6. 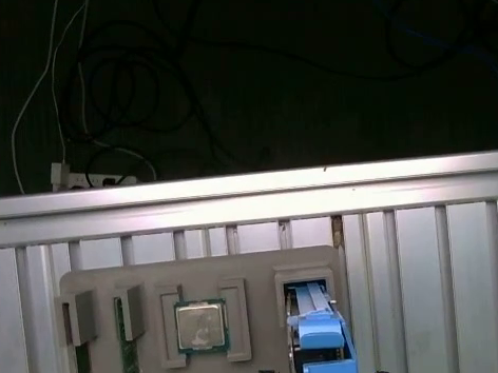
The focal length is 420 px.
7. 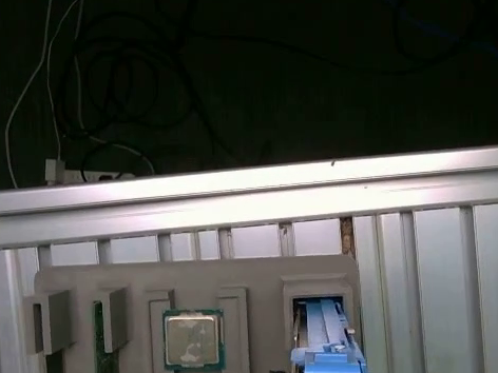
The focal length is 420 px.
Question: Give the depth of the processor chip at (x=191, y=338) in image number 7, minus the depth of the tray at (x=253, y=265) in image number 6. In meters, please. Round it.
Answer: -0.05 metres

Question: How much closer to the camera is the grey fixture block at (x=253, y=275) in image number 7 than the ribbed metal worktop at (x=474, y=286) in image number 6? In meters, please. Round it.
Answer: 0.05 metres

